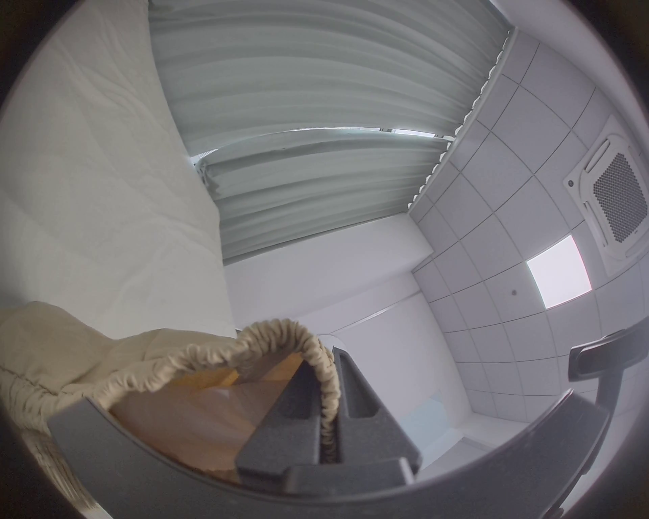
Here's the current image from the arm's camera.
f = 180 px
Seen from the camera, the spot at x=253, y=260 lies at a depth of 207 cm.
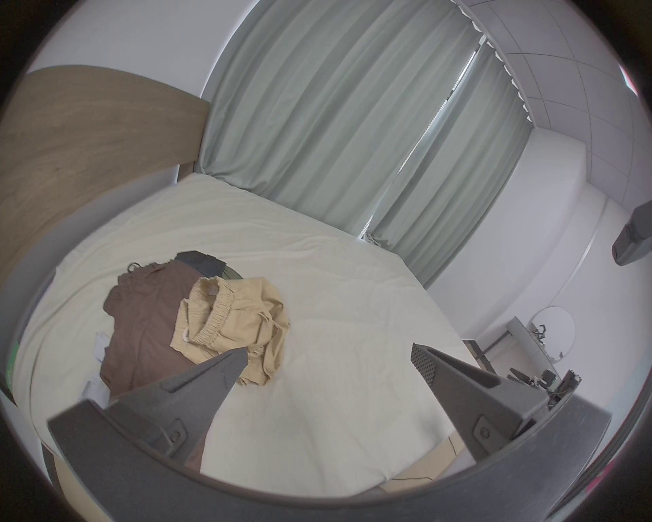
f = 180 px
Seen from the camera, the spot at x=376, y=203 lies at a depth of 142 cm.
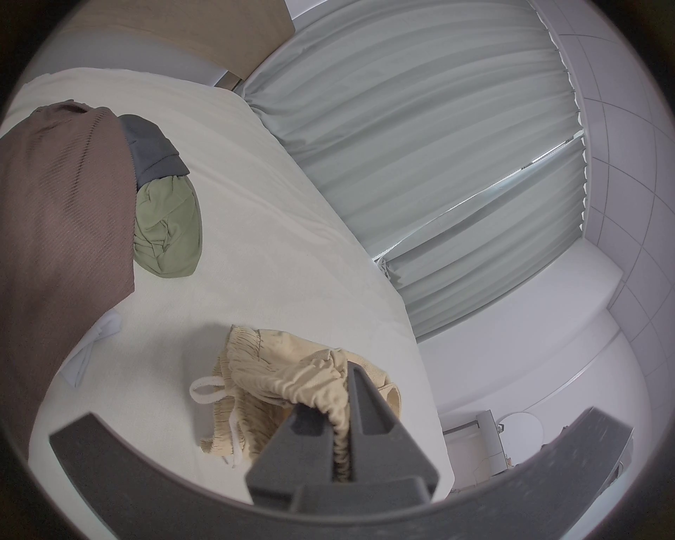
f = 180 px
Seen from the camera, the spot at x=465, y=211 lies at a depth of 111 cm.
